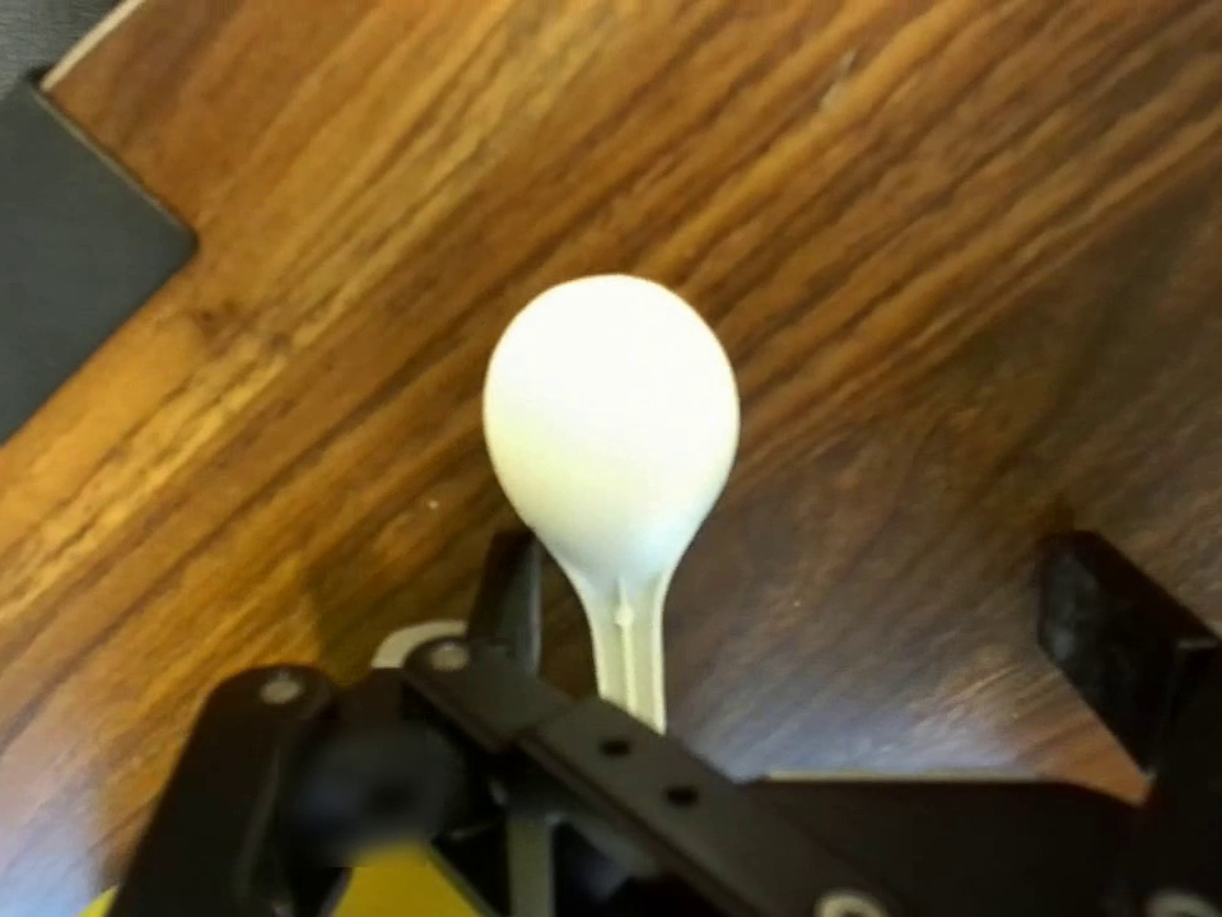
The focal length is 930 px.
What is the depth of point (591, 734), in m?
0.092
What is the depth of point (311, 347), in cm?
13.6
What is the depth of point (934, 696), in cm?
17.7
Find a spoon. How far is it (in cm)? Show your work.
Pixel: (610, 386)
Endpoints: (492, 463), (703, 518)
Span in the image = √((703 - 492)² + (518 - 463)²) = 218 px
Physical span ≈ 3.2 cm
Distance from the camera = focal length · physical span / span in the image = 930 · 3.2 / 218 = 13.7 cm
